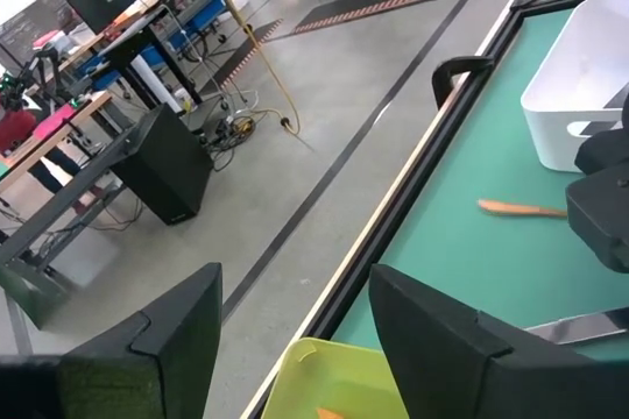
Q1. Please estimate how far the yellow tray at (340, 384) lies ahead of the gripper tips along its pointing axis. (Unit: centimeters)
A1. 15.6 centimeters.

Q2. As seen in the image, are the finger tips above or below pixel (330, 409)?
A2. Above.

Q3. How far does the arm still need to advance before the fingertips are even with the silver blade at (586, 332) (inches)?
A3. 4.9 inches.

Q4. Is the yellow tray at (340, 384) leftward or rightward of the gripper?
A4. Right.

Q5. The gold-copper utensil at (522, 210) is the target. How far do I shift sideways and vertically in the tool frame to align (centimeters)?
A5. Right by 23.3 centimeters, down by 6.2 centimeters.

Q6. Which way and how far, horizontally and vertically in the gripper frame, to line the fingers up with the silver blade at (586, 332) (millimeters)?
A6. Right by 218 millimeters, down by 114 millimeters.

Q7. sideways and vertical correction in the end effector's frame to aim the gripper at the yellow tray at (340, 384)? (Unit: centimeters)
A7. Right by 5.6 centimeters, down by 19.2 centimeters.

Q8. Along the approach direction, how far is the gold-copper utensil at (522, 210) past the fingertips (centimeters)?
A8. 23.6 centimeters.

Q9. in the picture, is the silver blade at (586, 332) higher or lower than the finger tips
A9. Lower.

